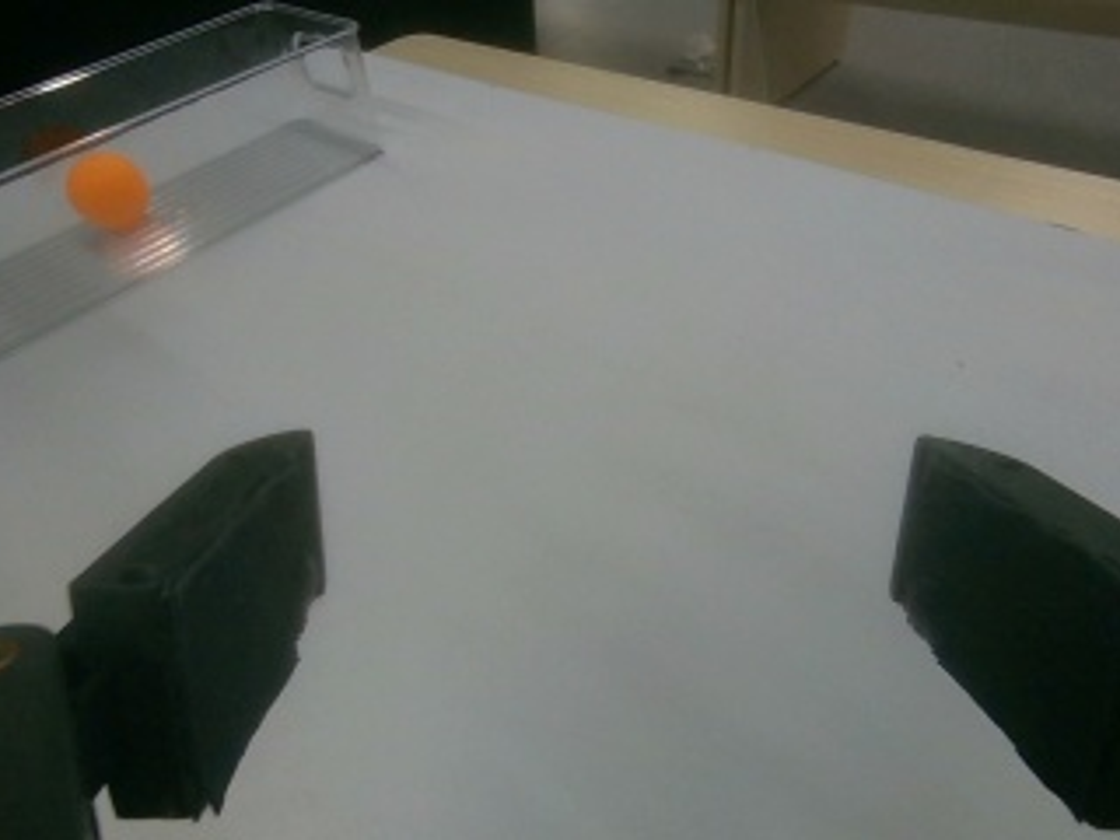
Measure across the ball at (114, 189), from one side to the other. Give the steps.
True size ~ 3.3 cm
Opposite edges: (86, 218), (135, 168)
Apparent size = sqrt((135 - 86)**2 + (218 - 168)**2) = 70 px
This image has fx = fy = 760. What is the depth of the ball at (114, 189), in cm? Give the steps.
Distance = focal length * true size / apparent size = 760 * 3.3 / 70 = 35.8 cm
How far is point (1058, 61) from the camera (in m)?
1.893
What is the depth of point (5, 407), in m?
0.326
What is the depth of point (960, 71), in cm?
190.8
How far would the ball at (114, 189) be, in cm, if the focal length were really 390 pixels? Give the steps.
Distance = focal length * true size / apparent size = 390 * 3.3 / 70 = 18.4 cm
